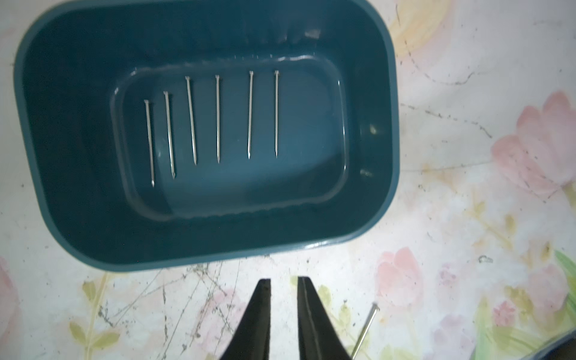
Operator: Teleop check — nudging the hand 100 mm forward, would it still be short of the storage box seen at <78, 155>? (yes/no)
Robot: No
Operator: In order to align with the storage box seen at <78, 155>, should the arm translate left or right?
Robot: To center on the storage box seen at <78, 155>, the arm must translate left.
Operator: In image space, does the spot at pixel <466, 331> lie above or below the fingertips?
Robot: In the shot, the spot at pixel <466, 331> is below the fingertips.
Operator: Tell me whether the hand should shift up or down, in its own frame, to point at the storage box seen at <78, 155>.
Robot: To aim directly at the storage box seen at <78, 155>, the end effector must shift, in its own frame, up.
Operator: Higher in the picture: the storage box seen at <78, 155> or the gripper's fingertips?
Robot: The storage box seen at <78, 155> is higher in the picture.
